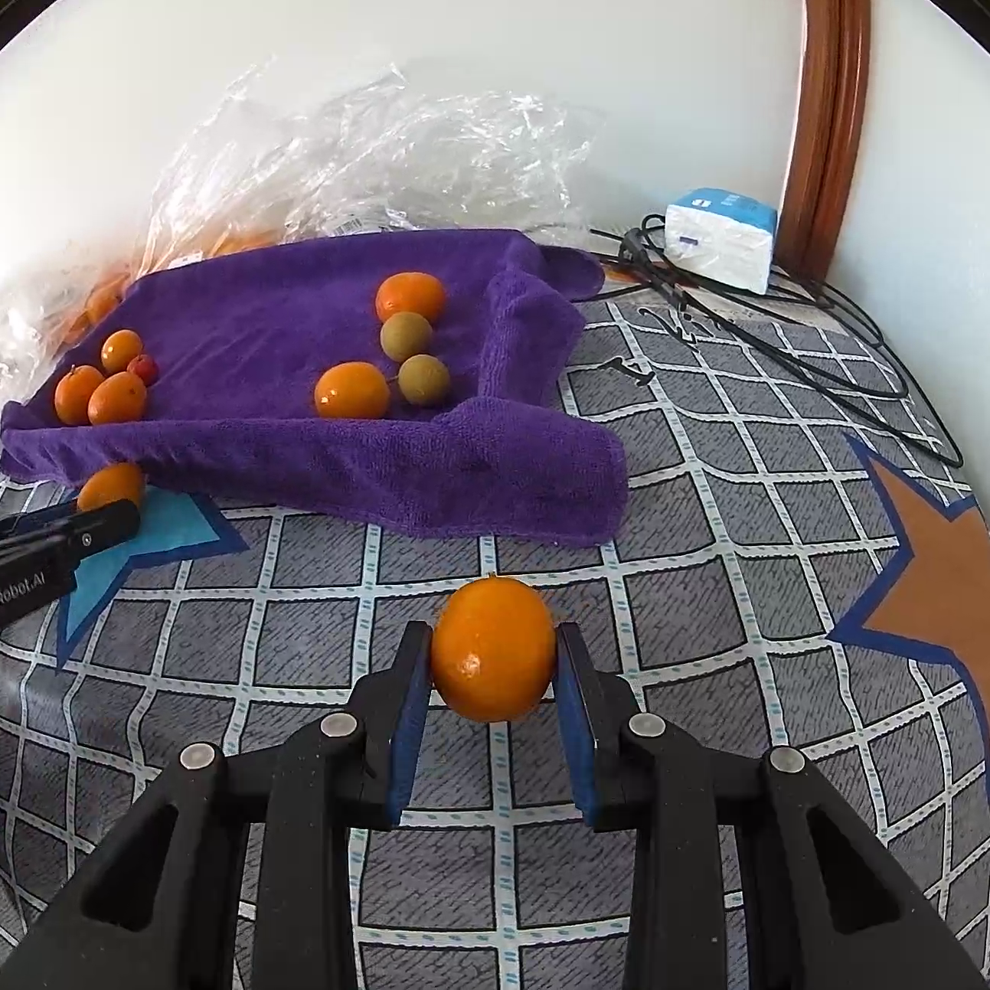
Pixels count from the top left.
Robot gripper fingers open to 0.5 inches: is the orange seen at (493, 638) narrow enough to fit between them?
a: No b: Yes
a: No
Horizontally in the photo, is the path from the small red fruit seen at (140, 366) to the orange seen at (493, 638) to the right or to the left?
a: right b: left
a: right
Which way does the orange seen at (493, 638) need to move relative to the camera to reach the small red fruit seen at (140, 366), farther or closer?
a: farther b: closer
a: farther
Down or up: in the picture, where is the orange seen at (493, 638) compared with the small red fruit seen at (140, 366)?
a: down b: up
a: down
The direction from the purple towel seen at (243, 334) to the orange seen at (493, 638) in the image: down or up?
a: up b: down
b: down
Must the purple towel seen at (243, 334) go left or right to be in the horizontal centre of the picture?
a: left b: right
b: right
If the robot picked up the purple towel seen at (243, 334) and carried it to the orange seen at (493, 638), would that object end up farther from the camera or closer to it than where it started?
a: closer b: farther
a: closer
